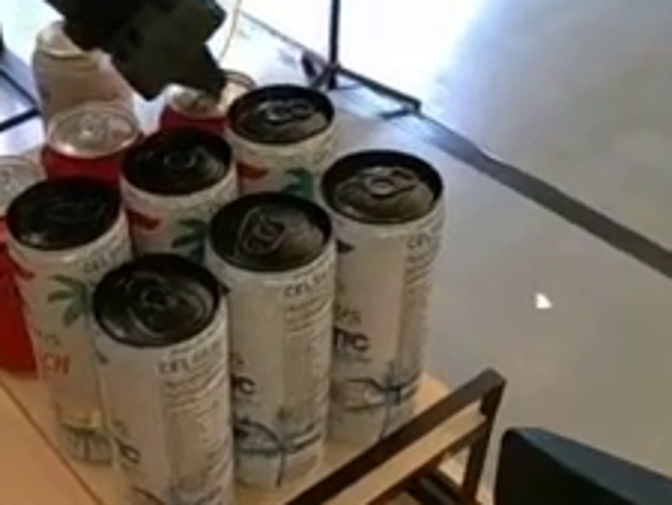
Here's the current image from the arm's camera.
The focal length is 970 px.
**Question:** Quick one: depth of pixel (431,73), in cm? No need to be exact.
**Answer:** Depth: 281 cm.

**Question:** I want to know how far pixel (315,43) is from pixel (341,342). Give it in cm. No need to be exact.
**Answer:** Straight line: 250 cm.

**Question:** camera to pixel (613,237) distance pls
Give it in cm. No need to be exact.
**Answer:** Somewhere near 230 cm.

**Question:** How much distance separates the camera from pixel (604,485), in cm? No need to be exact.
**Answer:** About 10 cm from the camera.

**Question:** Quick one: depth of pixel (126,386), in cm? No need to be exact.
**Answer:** Pixel (126,386) sits about 39 cm away.

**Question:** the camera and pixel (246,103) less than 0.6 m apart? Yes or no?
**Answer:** Yes

